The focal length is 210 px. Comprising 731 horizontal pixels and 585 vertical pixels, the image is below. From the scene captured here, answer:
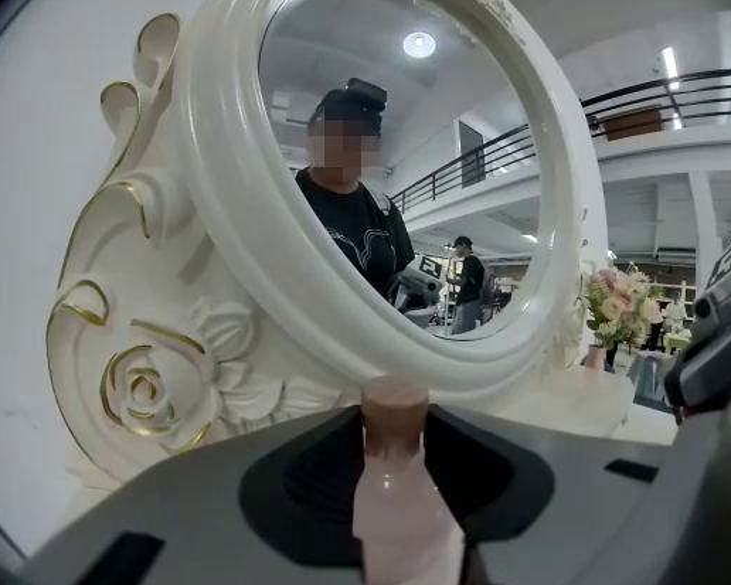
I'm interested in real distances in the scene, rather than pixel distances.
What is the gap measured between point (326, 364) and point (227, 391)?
0.056m

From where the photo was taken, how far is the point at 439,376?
0.141 meters

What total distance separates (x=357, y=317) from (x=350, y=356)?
2.2 centimetres

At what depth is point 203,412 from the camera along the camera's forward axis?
0.087 m

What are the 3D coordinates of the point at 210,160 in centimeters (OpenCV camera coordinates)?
(-7.3, -6.1, 8.1)

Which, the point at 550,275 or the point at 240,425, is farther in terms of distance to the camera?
the point at 550,275

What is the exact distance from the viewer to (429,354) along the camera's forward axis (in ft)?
0.447

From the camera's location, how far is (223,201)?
8.5cm

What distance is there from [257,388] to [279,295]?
56mm

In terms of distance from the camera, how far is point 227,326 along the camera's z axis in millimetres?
97

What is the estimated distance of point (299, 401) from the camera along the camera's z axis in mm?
117

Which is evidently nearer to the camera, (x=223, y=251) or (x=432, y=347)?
(x=223, y=251)

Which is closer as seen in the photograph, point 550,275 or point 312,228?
point 312,228

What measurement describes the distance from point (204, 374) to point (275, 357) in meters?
0.038

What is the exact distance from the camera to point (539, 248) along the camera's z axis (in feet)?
0.955

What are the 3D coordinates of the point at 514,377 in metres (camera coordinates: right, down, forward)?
(0.160, 0.091, 0.188)

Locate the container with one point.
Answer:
(405,509)

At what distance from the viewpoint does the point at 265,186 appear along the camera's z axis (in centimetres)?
9.2
